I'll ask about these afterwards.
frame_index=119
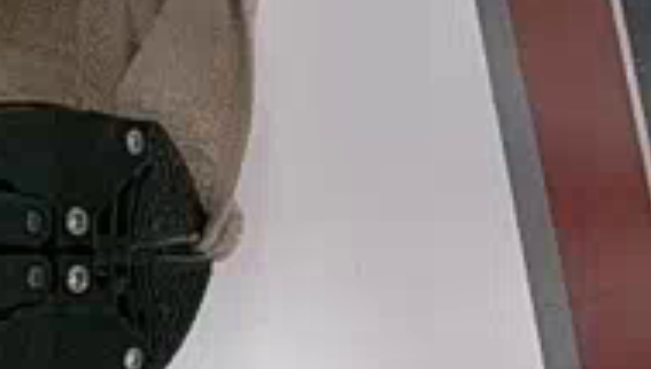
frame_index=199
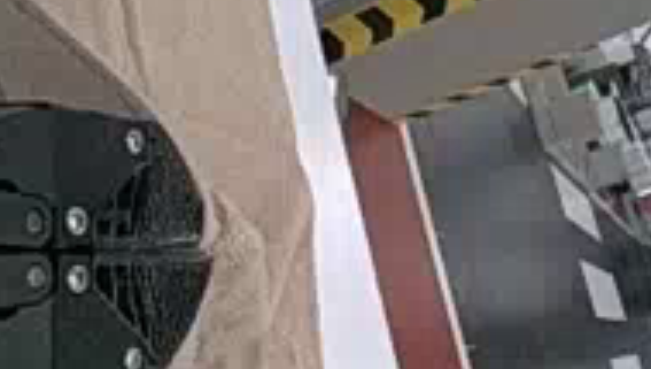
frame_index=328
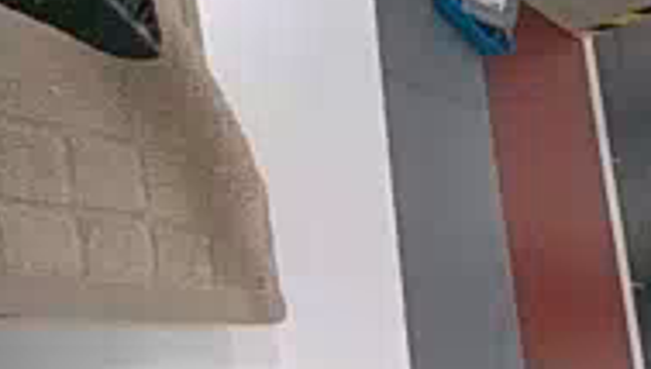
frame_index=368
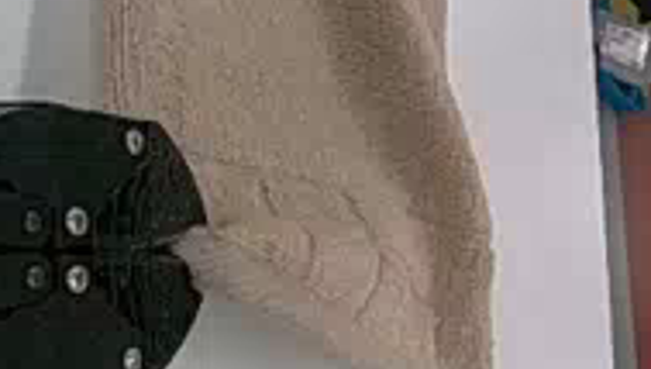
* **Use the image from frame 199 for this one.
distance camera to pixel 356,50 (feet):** 8.3
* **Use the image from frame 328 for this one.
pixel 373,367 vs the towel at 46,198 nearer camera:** towel at 46,198
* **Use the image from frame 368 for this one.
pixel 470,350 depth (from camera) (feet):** 1.0
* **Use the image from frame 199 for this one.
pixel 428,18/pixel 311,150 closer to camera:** pixel 311,150
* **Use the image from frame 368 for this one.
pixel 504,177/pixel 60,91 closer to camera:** pixel 60,91
